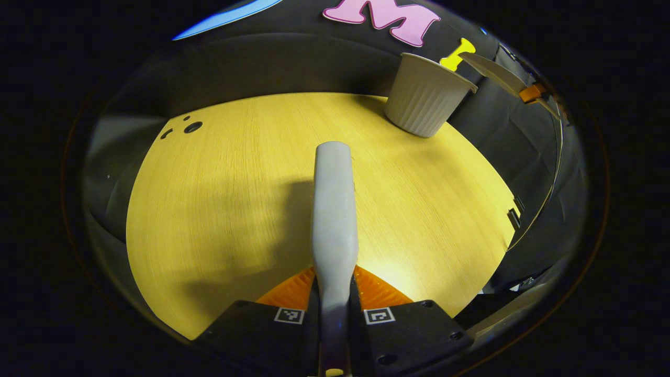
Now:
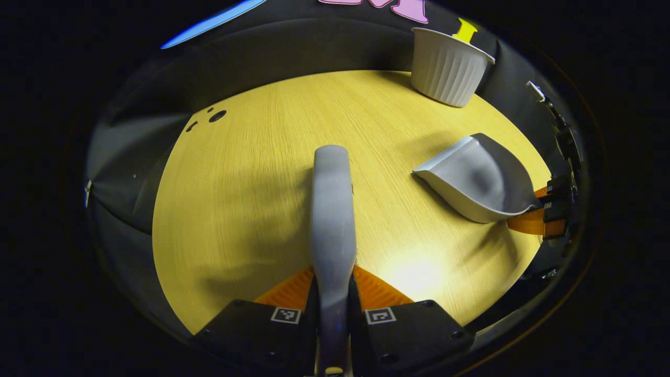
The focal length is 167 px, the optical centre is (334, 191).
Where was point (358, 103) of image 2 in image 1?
[331, 128]
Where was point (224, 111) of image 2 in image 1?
[200, 122]
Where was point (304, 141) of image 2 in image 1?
[279, 162]
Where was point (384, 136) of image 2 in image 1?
[352, 163]
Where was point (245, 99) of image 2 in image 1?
[223, 109]
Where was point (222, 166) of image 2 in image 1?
[197, 179]
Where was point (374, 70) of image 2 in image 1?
[351, 94]
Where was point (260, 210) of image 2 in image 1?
[237, 227]
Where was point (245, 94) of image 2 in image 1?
[224, 103]
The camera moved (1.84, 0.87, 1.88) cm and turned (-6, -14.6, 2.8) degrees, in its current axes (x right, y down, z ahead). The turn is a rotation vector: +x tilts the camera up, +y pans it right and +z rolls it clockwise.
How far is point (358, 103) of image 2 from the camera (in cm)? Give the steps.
Same point in image 1: (331, 128)
Lens distortion: too large to triangulate
Depth ≈ 26.0 cm
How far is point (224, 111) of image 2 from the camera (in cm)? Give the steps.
Same point in image 1: (200, 122)
Lens distortion: too large to triangulate
Depth ≈ 28.6 cm
